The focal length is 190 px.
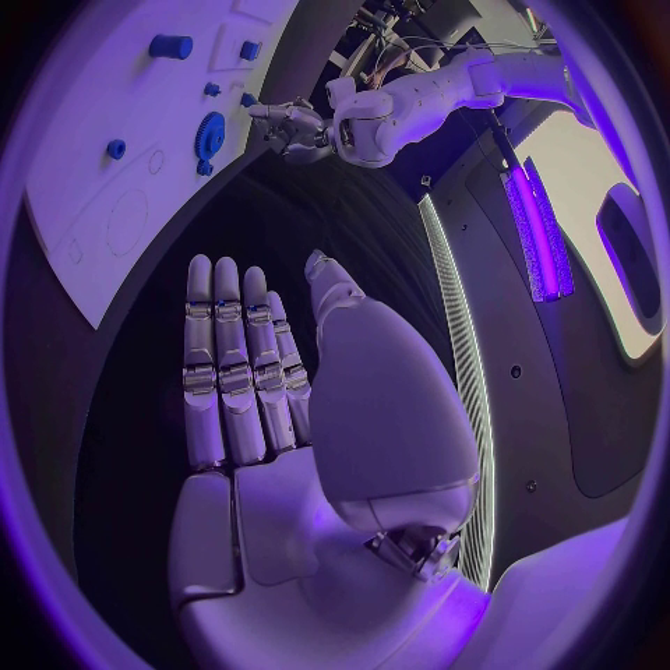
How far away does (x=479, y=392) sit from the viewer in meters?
1.079

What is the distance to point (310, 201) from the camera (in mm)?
943

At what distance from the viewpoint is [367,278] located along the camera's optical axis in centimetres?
102.0

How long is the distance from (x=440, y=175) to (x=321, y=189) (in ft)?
8.914

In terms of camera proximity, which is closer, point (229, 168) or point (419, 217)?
point (229, 168)

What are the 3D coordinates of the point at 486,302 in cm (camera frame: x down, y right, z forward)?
(-22.1, 132.1, 125.8)

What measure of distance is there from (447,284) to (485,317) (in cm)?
56.8

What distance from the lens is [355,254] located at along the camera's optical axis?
1.026m

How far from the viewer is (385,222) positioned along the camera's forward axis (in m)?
1.504

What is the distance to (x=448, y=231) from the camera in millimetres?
1961

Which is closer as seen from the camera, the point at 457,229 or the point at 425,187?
the point at 457,229

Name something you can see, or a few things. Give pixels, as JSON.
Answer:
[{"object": "board", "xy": [99, 140]}]

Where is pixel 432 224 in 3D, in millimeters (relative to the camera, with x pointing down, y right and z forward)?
(-1270, 1463, 2290)

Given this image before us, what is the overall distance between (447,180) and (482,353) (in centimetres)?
243.5

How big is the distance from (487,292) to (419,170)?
223.3cm

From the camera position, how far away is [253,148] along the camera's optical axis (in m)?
0.363

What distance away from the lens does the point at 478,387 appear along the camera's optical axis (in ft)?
3.612

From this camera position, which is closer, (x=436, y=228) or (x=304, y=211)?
(x=304, y=211)
